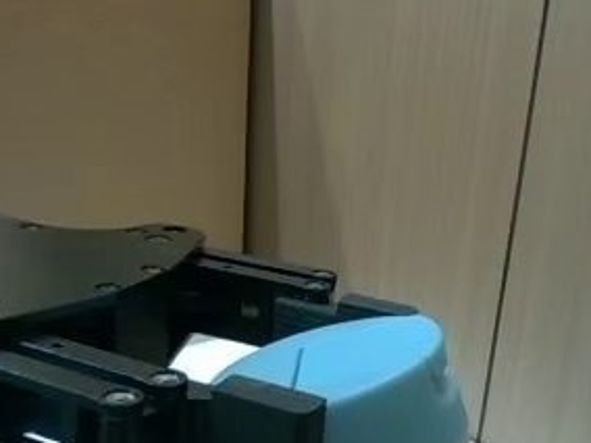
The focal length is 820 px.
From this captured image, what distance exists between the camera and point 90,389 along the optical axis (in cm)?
13.1

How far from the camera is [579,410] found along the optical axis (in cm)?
64.5

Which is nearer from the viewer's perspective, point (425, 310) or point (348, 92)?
point (425, 310)

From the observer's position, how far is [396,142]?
798 mm

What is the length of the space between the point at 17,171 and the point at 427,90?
406 millimetres

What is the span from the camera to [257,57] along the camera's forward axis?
0.97 m

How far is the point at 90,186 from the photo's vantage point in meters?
0.89

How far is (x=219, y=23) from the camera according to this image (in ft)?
3.07

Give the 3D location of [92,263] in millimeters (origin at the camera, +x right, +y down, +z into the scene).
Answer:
(-44, 10, 184)

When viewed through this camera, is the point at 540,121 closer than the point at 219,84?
Yes

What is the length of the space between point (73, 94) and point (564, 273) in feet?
1.68

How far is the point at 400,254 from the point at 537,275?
0.556 feet

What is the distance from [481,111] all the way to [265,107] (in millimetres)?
324

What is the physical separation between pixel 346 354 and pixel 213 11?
817 millimetres

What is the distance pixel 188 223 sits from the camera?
38.34 inches

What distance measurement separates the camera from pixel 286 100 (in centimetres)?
93.5

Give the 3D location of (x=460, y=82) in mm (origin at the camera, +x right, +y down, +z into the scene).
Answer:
(145, -120, 724)

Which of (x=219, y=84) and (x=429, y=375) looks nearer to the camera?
(x=429, y=375)

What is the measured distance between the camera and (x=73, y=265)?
0.592 ft

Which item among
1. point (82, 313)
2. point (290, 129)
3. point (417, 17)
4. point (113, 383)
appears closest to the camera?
point (113, 383)

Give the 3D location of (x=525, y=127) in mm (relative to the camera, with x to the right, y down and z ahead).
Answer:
(188, -76, 669)

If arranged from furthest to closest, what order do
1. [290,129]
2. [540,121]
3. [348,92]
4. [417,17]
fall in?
[290,129], [348,92], [417,17], [540,121]

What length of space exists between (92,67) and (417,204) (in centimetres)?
35.3
